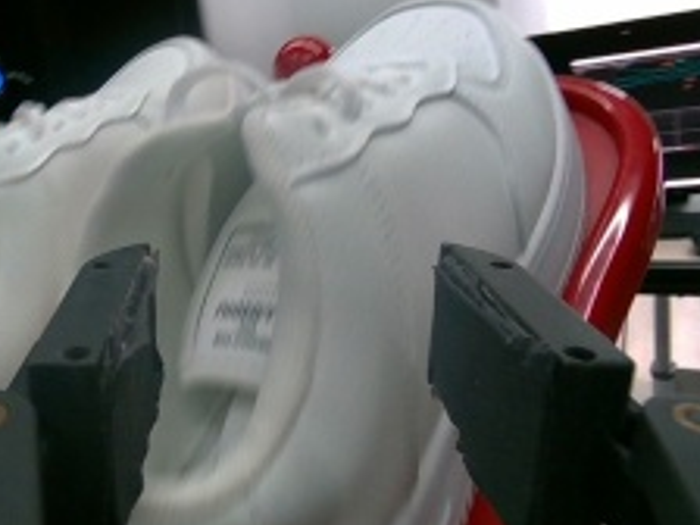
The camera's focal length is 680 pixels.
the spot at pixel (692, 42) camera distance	1.472 m
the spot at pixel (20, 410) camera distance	0.067 m
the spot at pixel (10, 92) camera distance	1.300 m
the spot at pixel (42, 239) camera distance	0.200 m
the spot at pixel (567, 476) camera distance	0.080 m
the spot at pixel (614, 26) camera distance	1.502 m
